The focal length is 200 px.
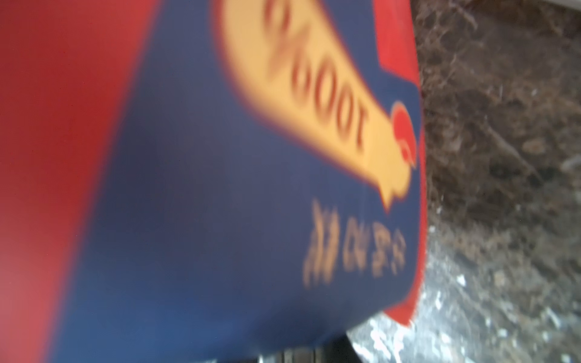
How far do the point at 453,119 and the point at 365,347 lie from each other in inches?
7.07

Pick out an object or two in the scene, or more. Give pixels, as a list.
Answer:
- tan banner [314, 104]
- paper bag [62, 125]

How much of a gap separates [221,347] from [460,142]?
0.535 feet

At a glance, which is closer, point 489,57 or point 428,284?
point 489,57

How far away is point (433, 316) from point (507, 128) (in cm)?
12.4

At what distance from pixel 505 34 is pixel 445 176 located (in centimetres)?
8.2

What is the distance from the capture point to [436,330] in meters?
0.142

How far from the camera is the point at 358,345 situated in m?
0.176

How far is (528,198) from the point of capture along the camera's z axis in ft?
0.376

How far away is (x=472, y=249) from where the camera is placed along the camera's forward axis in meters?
0.129

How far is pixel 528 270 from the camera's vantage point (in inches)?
4.55

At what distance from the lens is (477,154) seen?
127 mm

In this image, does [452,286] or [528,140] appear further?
[452,286]

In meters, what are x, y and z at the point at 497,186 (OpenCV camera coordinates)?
(0.125, 0.004, 0.122)

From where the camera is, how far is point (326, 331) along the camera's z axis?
0.065 metres

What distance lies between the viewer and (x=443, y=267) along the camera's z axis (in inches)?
5.46

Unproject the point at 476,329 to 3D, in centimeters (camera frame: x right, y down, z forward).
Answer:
(11.9, 9.0, 13.0)
